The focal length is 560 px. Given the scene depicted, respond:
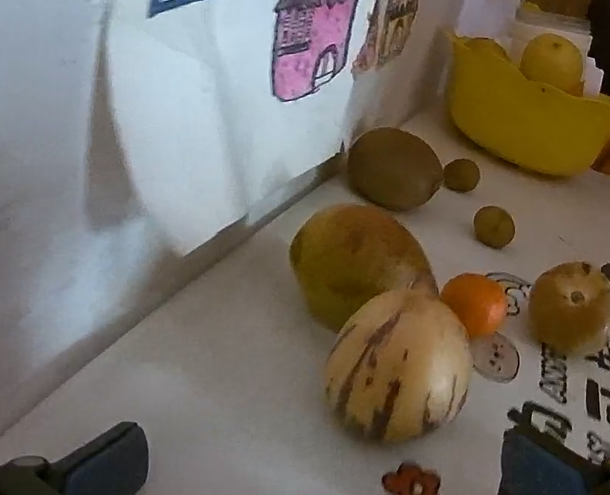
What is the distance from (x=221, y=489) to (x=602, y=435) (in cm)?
17.4

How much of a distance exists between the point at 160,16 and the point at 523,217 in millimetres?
343

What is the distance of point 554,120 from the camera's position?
1.512 feet

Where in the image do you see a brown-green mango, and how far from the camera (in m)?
[358,259], 0.212 m

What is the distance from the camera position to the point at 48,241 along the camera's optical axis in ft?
0.501

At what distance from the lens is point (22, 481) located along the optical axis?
0.080 metres

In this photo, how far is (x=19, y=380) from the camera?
0.159 m

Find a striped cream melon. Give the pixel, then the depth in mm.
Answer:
(397, 368), 168 mm

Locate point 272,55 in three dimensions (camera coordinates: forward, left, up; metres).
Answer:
(0.225, 0.014, 0.081)

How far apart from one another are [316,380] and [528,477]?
104mm

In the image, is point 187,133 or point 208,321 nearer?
point 187,133

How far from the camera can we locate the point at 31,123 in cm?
12.9

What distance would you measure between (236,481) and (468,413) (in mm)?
103

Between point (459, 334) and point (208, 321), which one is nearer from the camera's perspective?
point (459, 334)

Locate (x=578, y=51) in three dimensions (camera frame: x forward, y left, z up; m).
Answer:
(0.427, -0.239, 0.178)

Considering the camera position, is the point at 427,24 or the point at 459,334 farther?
the point at 427,24

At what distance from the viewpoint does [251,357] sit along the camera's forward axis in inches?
8.27

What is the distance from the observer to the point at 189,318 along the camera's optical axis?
0.717 feet

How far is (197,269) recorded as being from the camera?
0.249 meters
